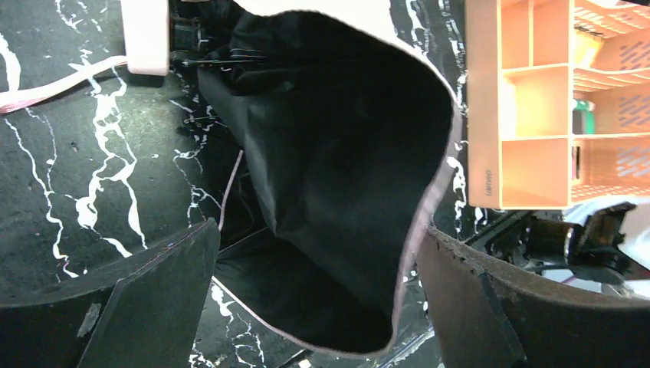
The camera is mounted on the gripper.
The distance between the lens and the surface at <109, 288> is 7 cm.
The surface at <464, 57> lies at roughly 41 cm from the camera.
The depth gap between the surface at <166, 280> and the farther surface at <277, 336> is 20 cm.
